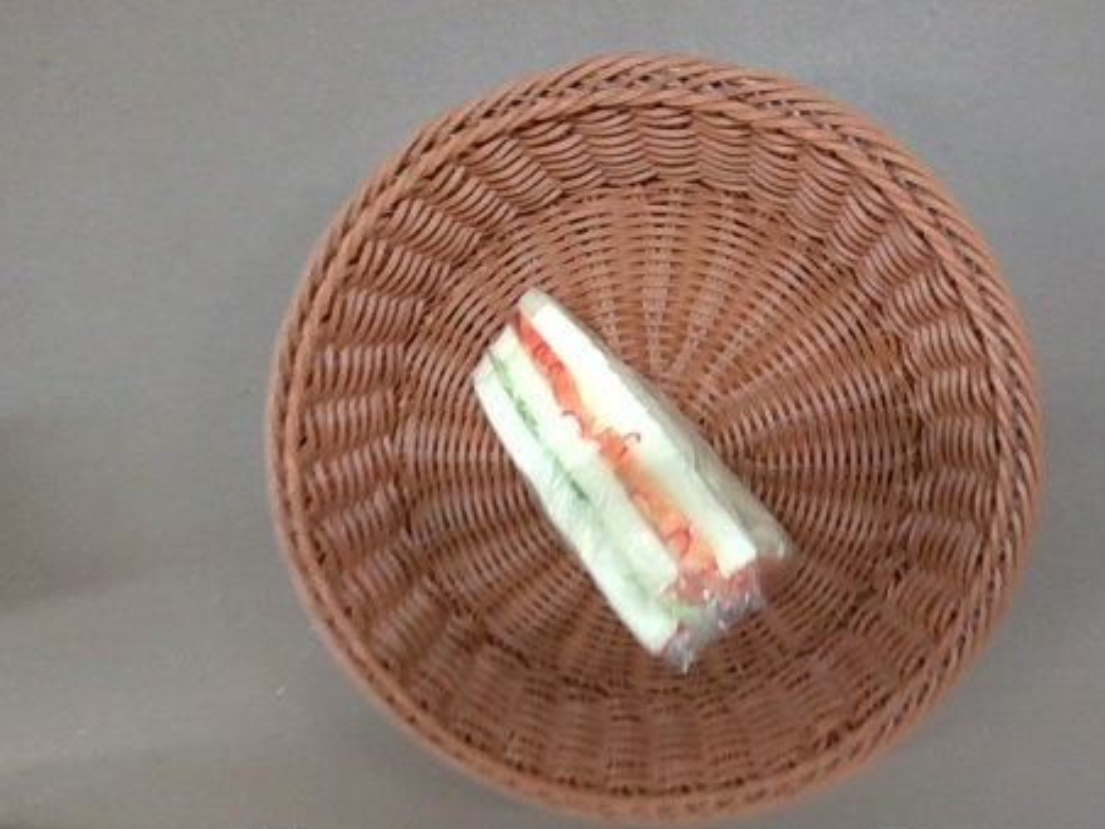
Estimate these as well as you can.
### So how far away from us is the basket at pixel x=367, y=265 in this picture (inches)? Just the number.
13.8

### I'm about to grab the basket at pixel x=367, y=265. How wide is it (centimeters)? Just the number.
29.0

